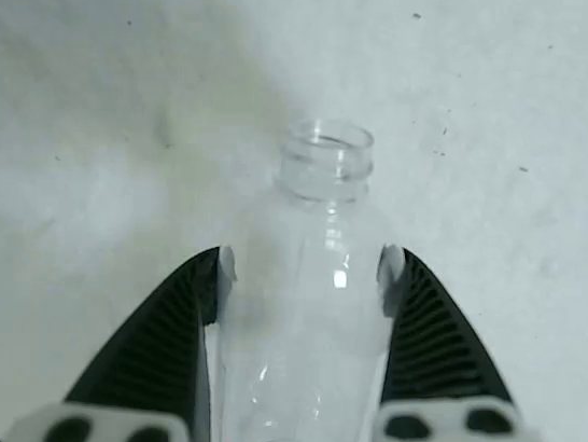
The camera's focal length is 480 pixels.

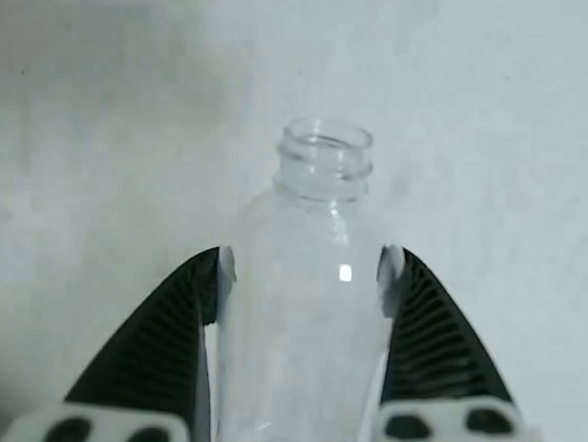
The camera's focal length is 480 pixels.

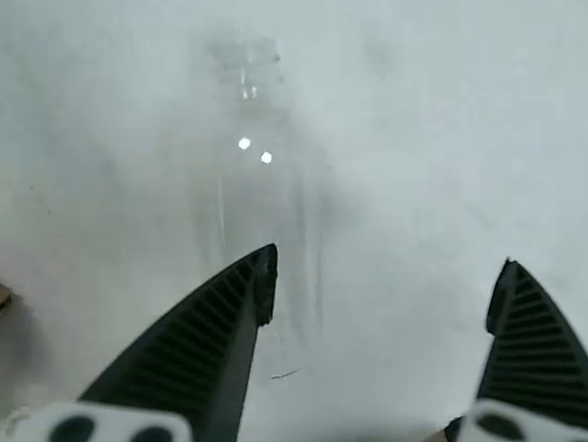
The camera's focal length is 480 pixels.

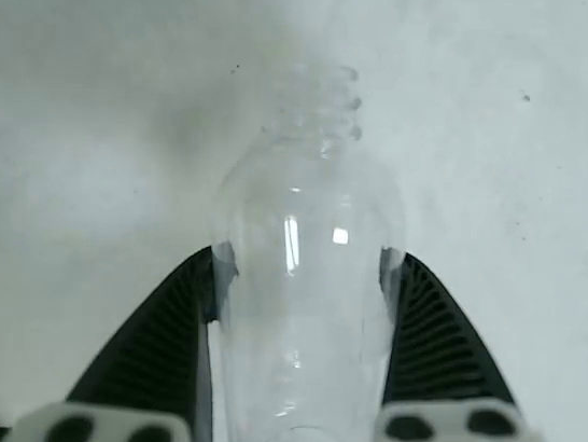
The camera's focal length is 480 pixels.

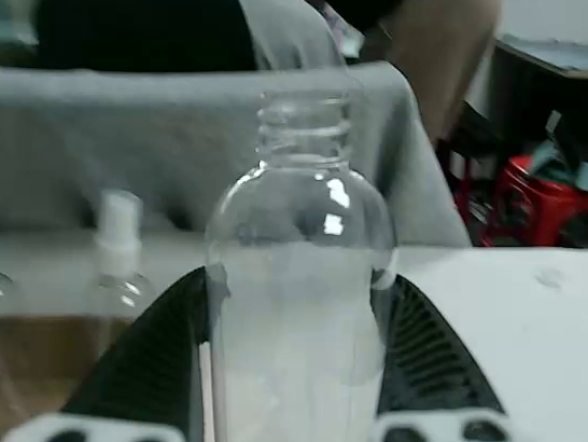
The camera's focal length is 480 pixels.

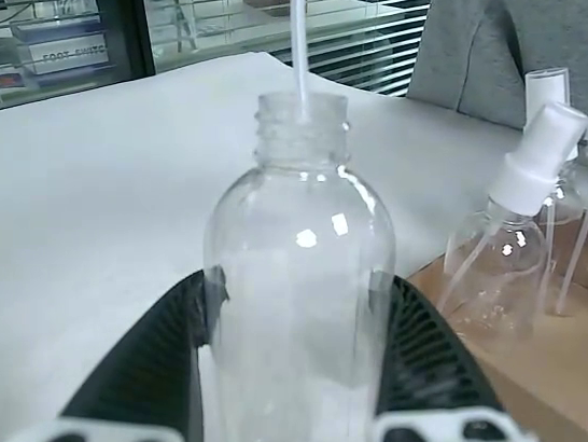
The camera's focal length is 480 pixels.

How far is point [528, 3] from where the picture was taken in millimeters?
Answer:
358
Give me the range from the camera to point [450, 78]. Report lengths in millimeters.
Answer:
477
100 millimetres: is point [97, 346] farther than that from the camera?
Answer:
Yes.
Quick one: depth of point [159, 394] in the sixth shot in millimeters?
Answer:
89
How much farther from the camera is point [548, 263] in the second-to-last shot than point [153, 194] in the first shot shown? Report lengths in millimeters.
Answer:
377
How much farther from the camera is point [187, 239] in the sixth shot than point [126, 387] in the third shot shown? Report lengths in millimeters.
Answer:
266
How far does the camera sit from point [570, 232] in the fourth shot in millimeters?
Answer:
158
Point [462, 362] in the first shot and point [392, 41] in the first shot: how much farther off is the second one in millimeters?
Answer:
58
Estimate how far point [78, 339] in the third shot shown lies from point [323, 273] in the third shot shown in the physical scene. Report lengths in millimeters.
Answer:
115
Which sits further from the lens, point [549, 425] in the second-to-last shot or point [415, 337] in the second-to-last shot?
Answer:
point [549, 425] in the second-to-last shot
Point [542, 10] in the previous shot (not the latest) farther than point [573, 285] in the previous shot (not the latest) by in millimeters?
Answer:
1530
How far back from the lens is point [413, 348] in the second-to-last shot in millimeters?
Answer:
97
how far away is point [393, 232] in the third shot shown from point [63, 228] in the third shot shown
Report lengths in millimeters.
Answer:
132
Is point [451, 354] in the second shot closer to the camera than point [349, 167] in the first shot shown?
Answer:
Yes.
